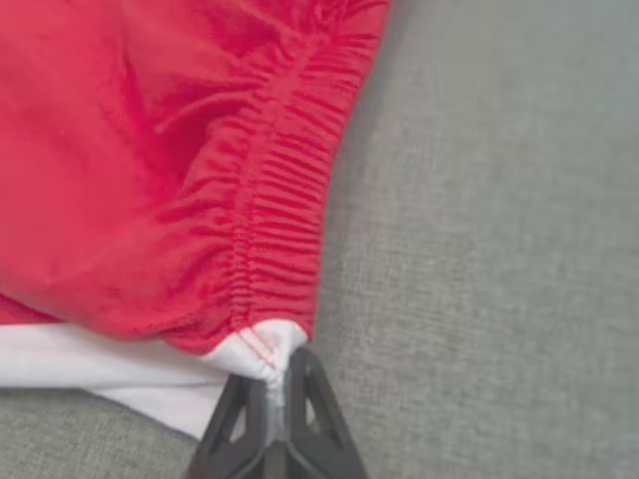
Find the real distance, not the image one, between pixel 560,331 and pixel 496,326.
approx. 1.2cm
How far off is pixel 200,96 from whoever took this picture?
approx. 14.1cm
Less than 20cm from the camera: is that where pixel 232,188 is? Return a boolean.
true
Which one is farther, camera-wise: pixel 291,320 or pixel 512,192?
pixel 512,192
